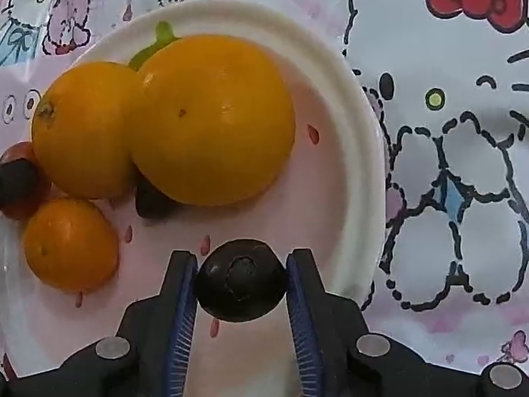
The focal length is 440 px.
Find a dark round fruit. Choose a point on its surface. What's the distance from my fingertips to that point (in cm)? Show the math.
Where the fingertips would meet: pixel (242, 275), depth ≈ 12.9 cm
Dark round fruit: pixel (240, 278), depth ≈ 11.2 cm
Forward = object depth - fingertip depth = 11.2 - 12.9 = -1.7 cm
Right of the fingertips ≈ -0.1 cm
Down from the fingertips ≈ -0.4 cm
Distance = √(forward² + right² + down²) = √((-1.7)² + (-0.1)² + (-0.4)²) = 1.7 cm
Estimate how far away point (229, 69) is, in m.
0.149
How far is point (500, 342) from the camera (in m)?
0.112
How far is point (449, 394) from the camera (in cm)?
6.6
